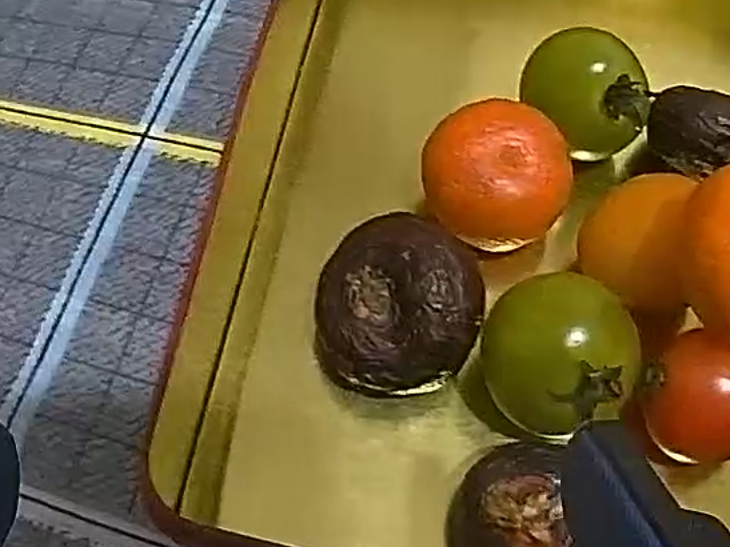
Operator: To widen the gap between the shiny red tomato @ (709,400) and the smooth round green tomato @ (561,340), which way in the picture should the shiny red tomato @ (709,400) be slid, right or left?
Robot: right
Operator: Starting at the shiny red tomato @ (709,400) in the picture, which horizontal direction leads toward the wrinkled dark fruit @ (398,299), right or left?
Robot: left
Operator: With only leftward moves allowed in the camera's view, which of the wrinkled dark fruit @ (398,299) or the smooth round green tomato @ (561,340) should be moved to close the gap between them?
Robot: the smooth round green tomato
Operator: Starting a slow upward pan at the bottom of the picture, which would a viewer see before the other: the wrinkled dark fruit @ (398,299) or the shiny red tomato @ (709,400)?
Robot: the shiny red tomato
